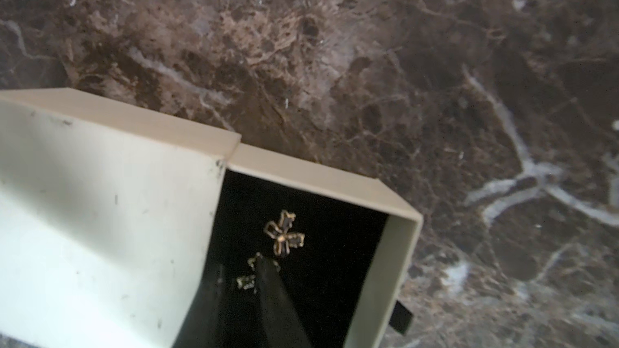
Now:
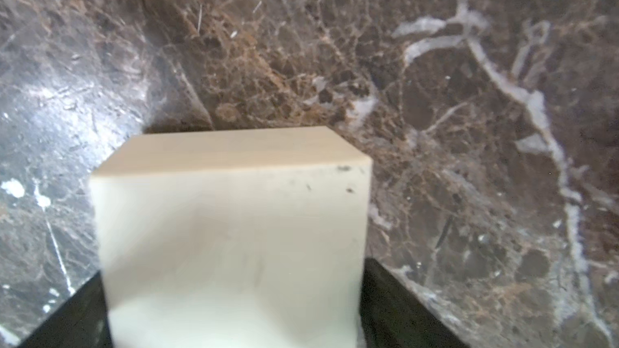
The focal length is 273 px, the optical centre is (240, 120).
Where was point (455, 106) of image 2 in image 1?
[559, 250]
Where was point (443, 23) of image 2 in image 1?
[512, 181]
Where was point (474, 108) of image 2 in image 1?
[582, 247]
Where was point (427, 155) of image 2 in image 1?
[546, 303]
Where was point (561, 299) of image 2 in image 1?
out of view
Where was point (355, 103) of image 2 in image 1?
[447, 271]
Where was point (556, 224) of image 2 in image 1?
out of view
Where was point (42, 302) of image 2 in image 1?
out of view
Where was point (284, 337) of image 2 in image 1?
out of view
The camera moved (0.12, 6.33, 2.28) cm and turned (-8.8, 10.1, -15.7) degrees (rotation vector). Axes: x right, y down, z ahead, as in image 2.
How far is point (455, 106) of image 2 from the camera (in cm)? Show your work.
In image 1: (559, 250)
Lens distortion: small, but non-square pixels can throw off triangulation
Depth ~ 11.0 cm
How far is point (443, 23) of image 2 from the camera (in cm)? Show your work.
In image 1: (512, 181)
Lens distortion: small, but non-square pixels can throw off triangulation
Depth ~ 10.2 cm
